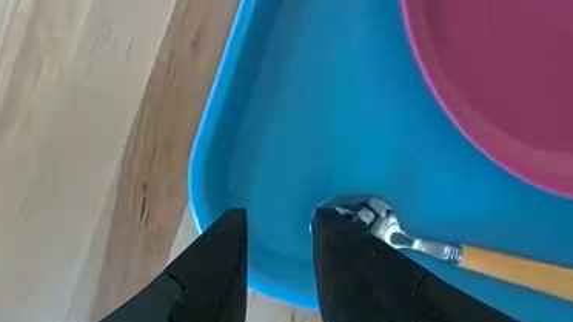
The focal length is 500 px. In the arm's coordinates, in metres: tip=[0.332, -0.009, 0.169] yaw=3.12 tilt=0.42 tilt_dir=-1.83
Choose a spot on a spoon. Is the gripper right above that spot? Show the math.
Spoon: at (567, 282)
Where the gripper would land: (227, 197)
Offset right in the image ~ 0.211 m
Offset up in the image ~ -0.054 m
Image right, in the arm's axes = (cos(yaw), sin(yaw)) = (cos(3.12), sin(3.12)) = (-1.000, 0.022)
Image up, in the arm's axes = (-sin(yaw), cos(yaw)) = (-0.022, -1.000)
Move = offset right * image right + offset up * image up = 0.211 * (-1.000, 0.022) + (-0.054) * (-0.022, -1.000) = (-0.210, 0.059) m
New position = tip + move = (0.332, -0.009) + (-0.210, 0.059) = (0.122, 0.050) m
Distance to move = sqrt((-0.210)**2 + 0.059**2) = 0.218 m
Lined up (within 0.02 m)? 0.218 >= 0.02, so no
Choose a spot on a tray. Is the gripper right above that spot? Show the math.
Tray: at (324, 127)
Where the gripper would land: (227, 197)
Offset right in the image ~ 0.057 m
Offset up in the image ~ 0.040 m
Image right, in the arm's axes = (cos(yaw), sin(yaw)) = (cos(3.12), sin(3.12)) = (-1.000, 0.022)
Image up, in the arm's axes = (-sin(yaw), cos(yaw)) = (-0.022, -1.000)
Move = offset right * image right + offset up * image up = 0.057 * (-1.000, 0.022) + 0.040 * (-0.022, -1.000) = (-0.058, -0.039) m
New position = tip + move = (0.332, -0.009) + (-0.058, -0.039) = (0.274, -0.048) m
Distance to move = sqrt((-0.058)**2 + (-0.039)**2) = 0.070 m
Lined up (within 0.02 m)? 0.070 >= 0.02, so no
